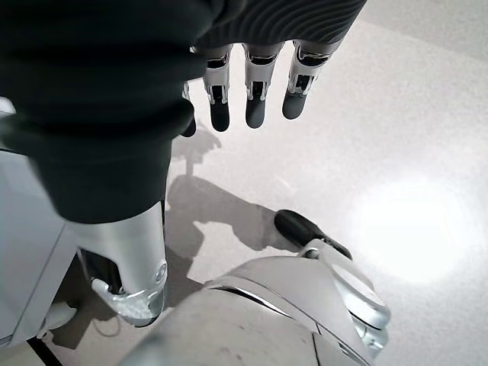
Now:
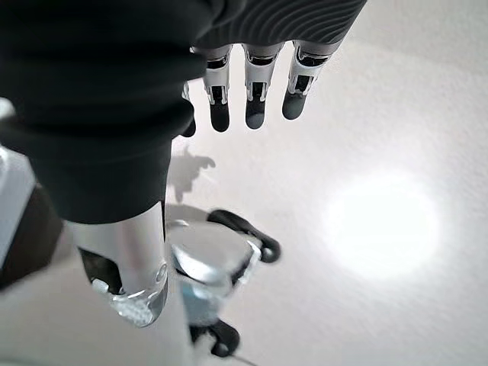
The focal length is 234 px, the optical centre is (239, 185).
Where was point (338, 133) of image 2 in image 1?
[428, 148]
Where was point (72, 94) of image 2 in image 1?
on the gripper
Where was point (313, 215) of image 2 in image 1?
[386, 230]
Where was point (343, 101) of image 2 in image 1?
[439, 114]
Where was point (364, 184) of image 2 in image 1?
[449, 207]
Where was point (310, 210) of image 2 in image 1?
[384, 224]
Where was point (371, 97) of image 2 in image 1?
[472, 114]
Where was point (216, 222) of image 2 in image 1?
[285, 222]
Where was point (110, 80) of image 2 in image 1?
on the gripper
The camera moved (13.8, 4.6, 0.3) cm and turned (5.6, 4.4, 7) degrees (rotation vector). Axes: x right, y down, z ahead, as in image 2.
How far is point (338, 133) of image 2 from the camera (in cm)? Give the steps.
Same point in image 1: (428, 148)
Lens distortion: small
With the camera's turn undone = (428, 148) rotated by (-5.6, -4.4, -7) degrees = (394, 152)
Disparity in x = 394 - 338 = 56 px
Pixels from centre = 394 - 239 = 155 px
Depth = (focal length * move right - pixels from centre * move ahead) / disparity = (234 * 13.8 - 155 * 0.3) / 56 = (3229.2 - 46.5) / 56 = 3182.7 / 56 = 56.8 cm
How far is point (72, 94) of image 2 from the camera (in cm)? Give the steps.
Same point in image 1: it moves with the camera, so can't triangulate
Depth by eye ≈ 4.2 cm
